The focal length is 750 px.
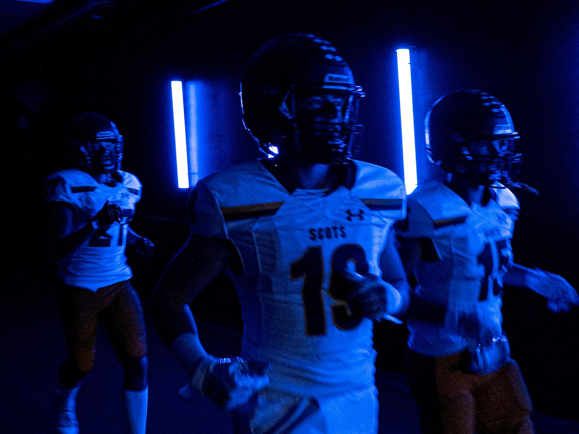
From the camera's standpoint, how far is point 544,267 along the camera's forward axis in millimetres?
4685

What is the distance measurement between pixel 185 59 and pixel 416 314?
22.9ft

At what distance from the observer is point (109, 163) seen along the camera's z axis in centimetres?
425

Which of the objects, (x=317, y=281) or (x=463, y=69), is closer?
(x=317, y=281)

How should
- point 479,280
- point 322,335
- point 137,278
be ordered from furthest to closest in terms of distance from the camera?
point 137,278 > point 479,280 > point 322,335

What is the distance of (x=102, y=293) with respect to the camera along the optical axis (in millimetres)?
4255

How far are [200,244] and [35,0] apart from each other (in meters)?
8.44

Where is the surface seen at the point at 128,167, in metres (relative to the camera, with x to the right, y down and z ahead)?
(-2.15, -0.65, 10.72)

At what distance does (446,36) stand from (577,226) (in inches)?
68.9

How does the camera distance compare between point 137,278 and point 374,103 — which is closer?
point 374,103

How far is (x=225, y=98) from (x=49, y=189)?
13.8ft

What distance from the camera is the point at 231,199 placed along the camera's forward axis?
6.17ft

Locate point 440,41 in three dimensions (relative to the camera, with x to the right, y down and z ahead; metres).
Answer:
(1.10, -1.27, 5.44)

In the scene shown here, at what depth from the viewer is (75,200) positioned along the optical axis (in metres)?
4.17

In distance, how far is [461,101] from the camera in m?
2.76

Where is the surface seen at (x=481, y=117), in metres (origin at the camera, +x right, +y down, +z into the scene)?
(0.69, -0.36, 2.67)

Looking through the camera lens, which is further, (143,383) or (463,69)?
(463,69)

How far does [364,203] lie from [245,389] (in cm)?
60

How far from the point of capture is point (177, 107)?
29.8 ft

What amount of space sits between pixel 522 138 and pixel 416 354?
2.61 meters

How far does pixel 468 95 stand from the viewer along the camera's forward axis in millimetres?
2760

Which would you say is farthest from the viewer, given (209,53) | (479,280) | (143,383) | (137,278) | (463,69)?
(137,278)

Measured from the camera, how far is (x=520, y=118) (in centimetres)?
482
